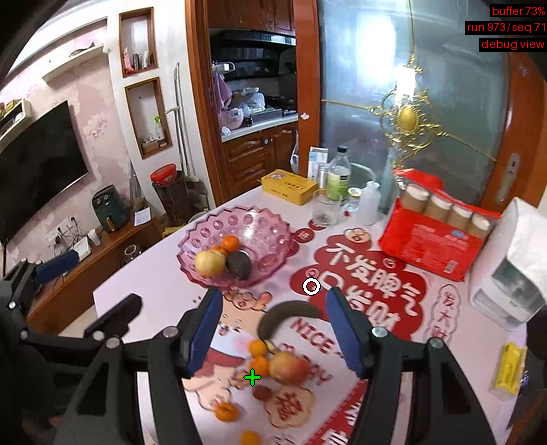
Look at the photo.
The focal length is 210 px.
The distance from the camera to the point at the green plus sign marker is 31.2 centimeters.
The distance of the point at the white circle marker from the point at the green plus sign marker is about 23.5 centimeters.
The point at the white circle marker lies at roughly 45.5 centimeters from the camera.
